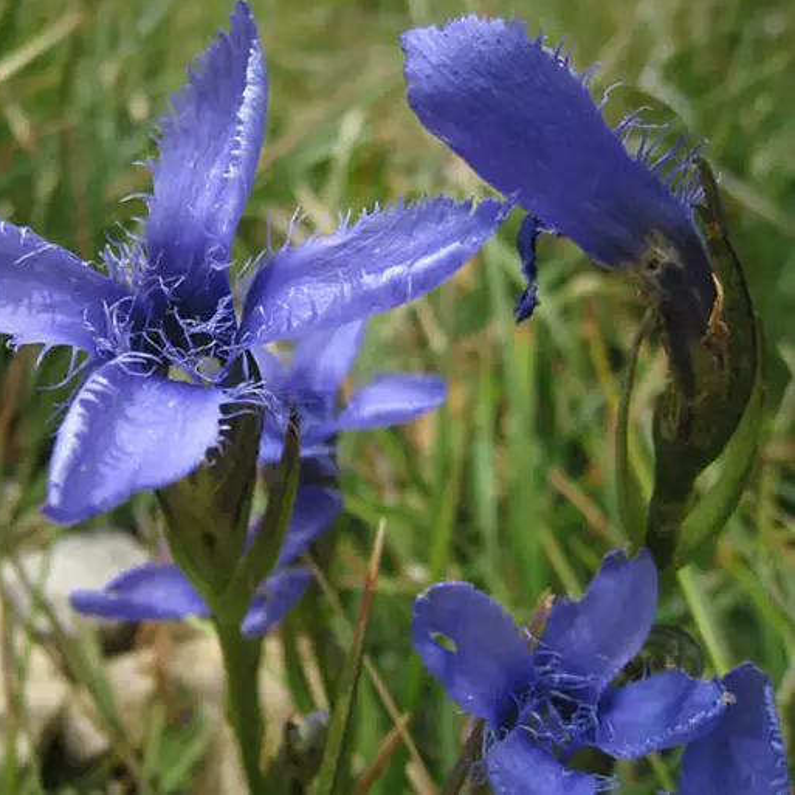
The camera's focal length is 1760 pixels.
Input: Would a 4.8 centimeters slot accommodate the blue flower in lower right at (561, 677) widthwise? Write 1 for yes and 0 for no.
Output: 1
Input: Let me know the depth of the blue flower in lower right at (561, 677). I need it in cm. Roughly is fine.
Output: 15 centimeters
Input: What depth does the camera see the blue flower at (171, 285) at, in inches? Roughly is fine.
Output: 6 inches
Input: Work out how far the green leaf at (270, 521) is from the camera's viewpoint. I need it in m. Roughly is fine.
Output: 0.14 meters
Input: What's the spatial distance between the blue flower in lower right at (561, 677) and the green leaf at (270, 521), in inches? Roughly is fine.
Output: 1 inch
